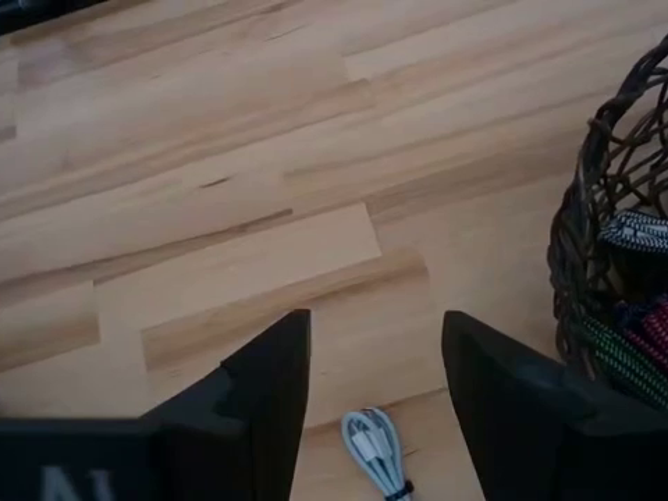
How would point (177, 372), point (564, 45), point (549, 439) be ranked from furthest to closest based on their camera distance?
point (564, 45)
point (177, 372)
point (549, 439)

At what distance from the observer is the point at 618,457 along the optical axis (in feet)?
0.16

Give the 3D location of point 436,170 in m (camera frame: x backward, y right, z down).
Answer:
(-0.320, 0.073, -0.057)

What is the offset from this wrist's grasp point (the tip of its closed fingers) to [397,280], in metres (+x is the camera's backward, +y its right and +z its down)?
(-0.194, 0.031, 0.000)

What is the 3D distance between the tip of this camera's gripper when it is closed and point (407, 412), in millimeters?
193

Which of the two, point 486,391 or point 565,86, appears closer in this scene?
point 486,391

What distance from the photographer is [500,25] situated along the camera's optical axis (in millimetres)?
345

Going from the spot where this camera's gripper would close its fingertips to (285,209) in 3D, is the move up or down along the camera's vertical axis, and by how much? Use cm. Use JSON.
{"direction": "up", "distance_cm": 5.0}

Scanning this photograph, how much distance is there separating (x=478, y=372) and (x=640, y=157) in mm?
302

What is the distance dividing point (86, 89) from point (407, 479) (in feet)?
1.26

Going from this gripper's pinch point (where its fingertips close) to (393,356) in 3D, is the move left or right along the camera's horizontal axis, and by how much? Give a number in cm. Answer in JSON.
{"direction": "right", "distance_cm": 2.6}

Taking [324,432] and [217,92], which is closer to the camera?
[324,432]

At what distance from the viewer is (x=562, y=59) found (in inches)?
13.05

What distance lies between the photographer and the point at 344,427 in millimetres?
273

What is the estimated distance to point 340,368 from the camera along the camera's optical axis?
0.29m

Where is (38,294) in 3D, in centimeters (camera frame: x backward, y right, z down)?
(-33.1, -21.7, 3.2)

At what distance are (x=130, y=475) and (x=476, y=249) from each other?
290 mm

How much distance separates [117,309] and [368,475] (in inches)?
8.06

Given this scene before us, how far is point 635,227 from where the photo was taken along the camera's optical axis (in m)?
0.25

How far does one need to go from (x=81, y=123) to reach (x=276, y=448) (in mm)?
378

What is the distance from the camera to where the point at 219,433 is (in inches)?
2.00

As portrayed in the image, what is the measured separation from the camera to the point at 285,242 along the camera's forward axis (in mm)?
320

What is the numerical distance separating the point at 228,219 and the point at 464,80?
203 mm

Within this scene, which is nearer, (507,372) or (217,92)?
(507,372)

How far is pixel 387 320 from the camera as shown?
29.7 cm

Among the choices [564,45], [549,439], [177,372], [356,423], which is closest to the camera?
[549,439]

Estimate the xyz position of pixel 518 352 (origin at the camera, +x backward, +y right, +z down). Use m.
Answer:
(-0.080, 0.033, 0.018)
